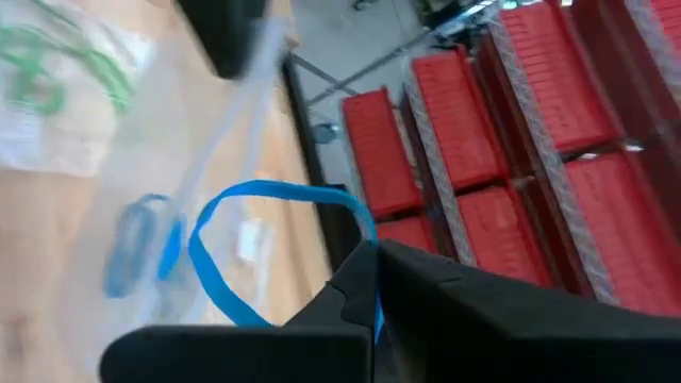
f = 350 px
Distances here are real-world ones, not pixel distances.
est. distance the point at [243, 260] to the point at [442, 139]:
40.6 in
distance camera to the point at [522, 188]:
45.8 in
the point at [243, 260] vs the point at [442, 139] nearer:
The point at [243, 260]
the point at [588, 251] depth estimate:
37.8 in
est. distance the point at [364, 46] to the point at [11, 169]:
139.0 in
